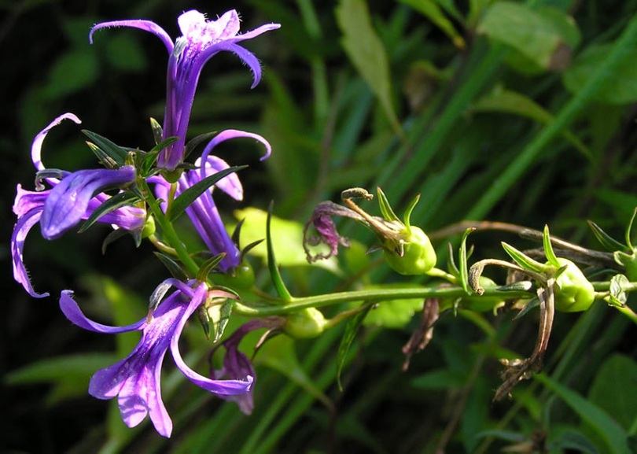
The range from the camera to the green stem at pixel (370,297) is 19 cm.
The estimated width of the purple flower at pixel (151,358) is 3 cm.
The distance between the lens and the purple flower at pixel (151,358) is 18 cm.
